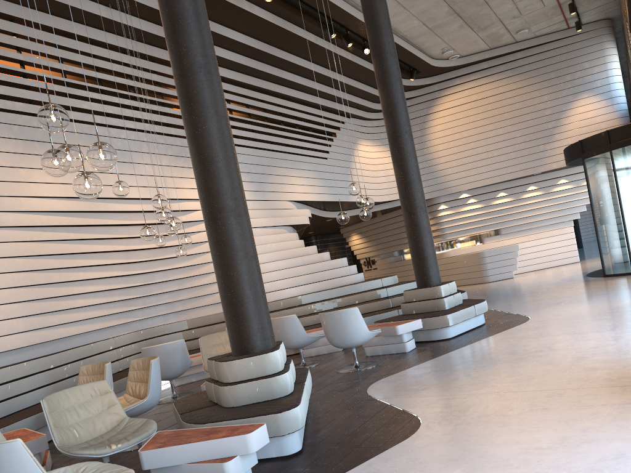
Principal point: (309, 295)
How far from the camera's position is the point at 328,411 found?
491 cm

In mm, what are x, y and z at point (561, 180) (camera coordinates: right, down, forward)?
(7192, -3263, 15476)

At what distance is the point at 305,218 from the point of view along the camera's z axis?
38.9ft

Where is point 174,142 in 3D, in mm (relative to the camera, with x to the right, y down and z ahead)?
(-2226, -2517, 8952)

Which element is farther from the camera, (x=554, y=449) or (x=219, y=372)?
(x=219, y=372)

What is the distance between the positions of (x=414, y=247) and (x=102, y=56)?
5452 mm

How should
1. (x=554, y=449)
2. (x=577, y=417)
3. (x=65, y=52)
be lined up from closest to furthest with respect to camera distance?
(x=554, y=449) → (x=577, y=417) → (x=65, y=52)

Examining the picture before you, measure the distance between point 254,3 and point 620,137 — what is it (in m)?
7.06

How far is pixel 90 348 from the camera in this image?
7.68 meters

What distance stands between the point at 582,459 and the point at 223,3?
8.51 meters

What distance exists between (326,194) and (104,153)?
10187 millimetres

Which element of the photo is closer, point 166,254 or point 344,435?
point 344,435

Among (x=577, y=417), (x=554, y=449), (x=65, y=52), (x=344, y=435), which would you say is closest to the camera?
(x=554, y=449)

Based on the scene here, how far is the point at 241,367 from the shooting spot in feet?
13.8

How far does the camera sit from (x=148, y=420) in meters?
4.10

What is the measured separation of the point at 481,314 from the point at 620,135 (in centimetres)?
503

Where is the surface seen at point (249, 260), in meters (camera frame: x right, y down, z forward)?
(-0.48, -0.28, 4.39)

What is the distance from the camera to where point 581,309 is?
7590mm

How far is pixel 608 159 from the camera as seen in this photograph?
10313 millimetres

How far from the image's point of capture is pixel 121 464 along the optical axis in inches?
180

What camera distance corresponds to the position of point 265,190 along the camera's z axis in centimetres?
1093

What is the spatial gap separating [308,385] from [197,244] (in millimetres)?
5142

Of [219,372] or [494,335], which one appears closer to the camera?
[219,372]
